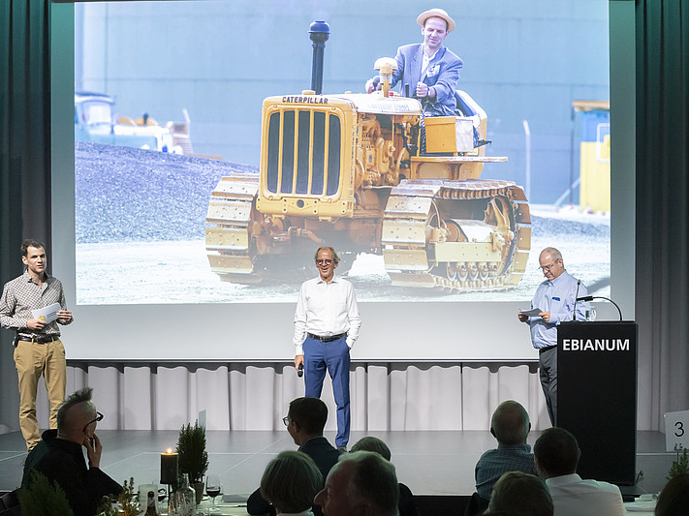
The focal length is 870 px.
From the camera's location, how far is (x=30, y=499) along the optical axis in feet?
6.75

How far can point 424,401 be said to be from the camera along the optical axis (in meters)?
6.79

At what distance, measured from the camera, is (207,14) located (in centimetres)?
689

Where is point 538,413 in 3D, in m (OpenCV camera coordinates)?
(1.49, 1.20, 6.72)

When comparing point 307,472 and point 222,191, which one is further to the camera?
point 222,191

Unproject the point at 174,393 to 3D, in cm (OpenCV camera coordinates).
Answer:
(-135, 108, 693)

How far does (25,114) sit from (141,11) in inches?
49.1

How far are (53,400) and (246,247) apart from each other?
6.30 ft

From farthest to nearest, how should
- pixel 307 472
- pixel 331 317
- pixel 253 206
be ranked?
pixel 253 206 > pixel 331 317 > pixel 307 472

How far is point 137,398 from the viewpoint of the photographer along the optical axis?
6.96 m

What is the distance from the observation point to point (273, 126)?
6817 mm

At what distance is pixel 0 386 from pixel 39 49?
2706 millimetres

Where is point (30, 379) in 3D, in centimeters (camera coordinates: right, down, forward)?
(-202, 78, 560)

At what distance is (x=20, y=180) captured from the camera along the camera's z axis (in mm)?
6985

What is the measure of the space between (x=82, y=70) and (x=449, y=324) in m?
3.55

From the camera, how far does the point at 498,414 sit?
3.10 m

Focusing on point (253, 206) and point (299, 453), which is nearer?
point (299, 453)

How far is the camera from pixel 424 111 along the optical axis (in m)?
6.79

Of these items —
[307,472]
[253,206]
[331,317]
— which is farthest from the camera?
[253,206]

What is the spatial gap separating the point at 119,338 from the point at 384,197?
94.1 inches

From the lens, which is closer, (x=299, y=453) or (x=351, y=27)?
(x=299, y=453)

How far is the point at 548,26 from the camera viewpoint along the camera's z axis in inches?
265

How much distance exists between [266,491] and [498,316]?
187 inches
